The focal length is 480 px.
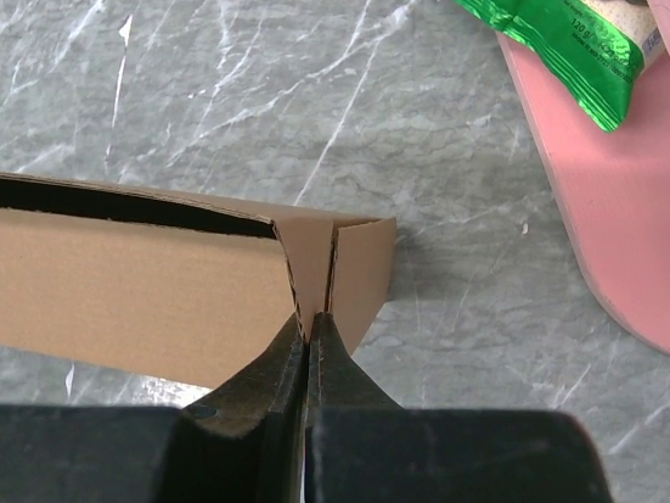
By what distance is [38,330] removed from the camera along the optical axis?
195mm

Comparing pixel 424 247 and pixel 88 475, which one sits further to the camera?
pixel 424 247

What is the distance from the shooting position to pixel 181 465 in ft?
0.114

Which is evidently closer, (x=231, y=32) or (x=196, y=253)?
(x=196, y=253)

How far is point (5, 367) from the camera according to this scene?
0.400 m

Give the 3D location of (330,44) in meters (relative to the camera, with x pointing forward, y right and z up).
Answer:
(0.376, -0.004, 0.161)

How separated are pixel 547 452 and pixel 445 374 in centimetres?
31.7

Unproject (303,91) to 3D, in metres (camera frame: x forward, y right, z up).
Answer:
(0.376, -0.025, 0.124)

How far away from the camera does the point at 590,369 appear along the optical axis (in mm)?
316

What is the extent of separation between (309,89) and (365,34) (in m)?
0.059

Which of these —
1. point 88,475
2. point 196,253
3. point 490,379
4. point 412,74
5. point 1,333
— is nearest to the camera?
point 88,475

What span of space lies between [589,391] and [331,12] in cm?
33.4

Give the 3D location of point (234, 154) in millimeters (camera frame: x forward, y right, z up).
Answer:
(381, -80, 77)

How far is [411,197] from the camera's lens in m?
0.351

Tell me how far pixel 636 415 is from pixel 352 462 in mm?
352

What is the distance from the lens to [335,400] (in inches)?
3.15

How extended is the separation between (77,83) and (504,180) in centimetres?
36.7

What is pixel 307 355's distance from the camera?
112 millimetres

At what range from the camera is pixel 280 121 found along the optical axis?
0.377 meters

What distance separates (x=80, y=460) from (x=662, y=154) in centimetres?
35.2

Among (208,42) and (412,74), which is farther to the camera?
(208,42)

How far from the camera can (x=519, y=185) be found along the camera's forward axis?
338 millimetres

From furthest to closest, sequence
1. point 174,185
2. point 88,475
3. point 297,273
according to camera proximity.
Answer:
1. point 174,185
2. point 297,273
3. point 88,475
